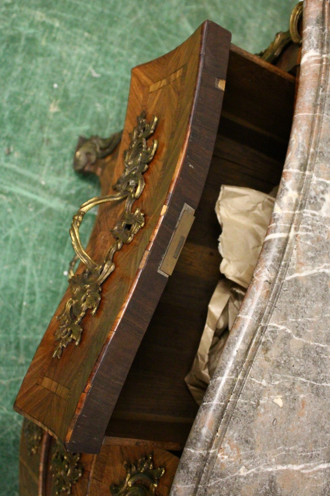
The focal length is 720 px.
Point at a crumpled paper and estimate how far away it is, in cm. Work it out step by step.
Pixel: (236, 270)
Endpoints: (198, 402), (252, 190)
Size in pixels = √((252 − 198)² + (402 − 190)²) = 219 px
Actual size ≈ 25.4 cm
Distance = focal length × actual size / size in pixels = 720 × 25.4 / 219 = 83.5 cm
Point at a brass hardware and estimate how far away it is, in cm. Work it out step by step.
Pixel: (120, 234)
Endpoints: (59, 357), (154, 115)
Size in pixels = √((154 − 59)² + (357 − 115)²) = 260 px
Actual size ≈ 25.5 cm
Distance = focal length × actual size / size in pixels = 720 × 25.5 / 260 = 70.6 cm
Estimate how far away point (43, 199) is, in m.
0.998
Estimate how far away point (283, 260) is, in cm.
65.2
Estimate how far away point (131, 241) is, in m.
0.682
